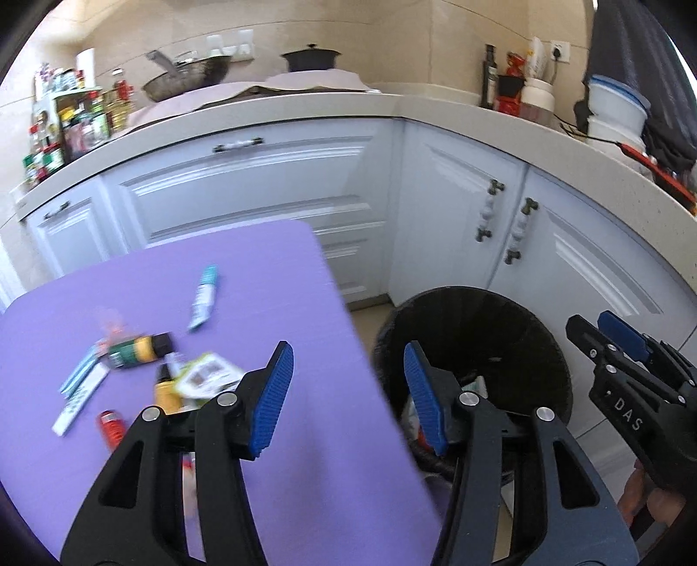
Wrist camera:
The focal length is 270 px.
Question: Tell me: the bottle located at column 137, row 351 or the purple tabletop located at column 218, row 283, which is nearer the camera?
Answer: the bottle

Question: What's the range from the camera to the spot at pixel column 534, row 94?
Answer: 489 mm

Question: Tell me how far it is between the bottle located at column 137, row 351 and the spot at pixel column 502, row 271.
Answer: 526 mm

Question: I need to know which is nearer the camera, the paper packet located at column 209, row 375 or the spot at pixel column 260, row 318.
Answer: the paper packet located at column 209, row 375

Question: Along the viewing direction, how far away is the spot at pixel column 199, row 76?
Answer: 508 mm

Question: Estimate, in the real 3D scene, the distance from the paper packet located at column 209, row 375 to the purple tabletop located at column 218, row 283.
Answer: 134 mm

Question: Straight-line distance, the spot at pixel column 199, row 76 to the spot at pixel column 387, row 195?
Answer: 676 mm

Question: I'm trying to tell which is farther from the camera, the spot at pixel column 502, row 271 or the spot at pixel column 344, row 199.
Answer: the spot at pixel column 344, row 199

